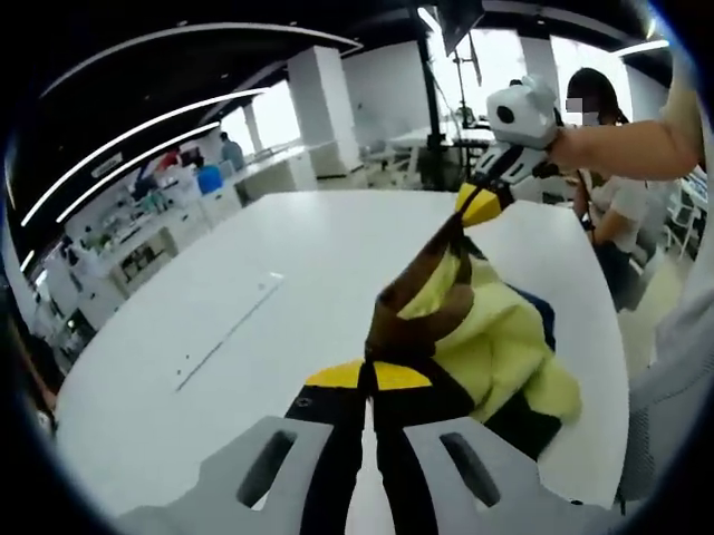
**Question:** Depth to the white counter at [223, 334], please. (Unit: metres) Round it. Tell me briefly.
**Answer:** Depth: 0.3 m.

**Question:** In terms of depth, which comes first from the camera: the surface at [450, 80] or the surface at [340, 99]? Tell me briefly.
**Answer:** That would be the surface at [450, 80].

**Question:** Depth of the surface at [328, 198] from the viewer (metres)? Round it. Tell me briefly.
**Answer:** It's roughly 0.8 m from the lens.

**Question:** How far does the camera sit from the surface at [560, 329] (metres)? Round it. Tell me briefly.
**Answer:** Maybe 0.2 m.

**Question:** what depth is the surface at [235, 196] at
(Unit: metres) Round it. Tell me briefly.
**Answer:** Somewhere near 2.1 m.

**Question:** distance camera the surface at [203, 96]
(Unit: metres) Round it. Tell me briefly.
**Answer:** Somewhere near 3.2 m.

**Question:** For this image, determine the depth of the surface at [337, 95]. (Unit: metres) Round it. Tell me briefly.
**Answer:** The depth is 3.3 m.

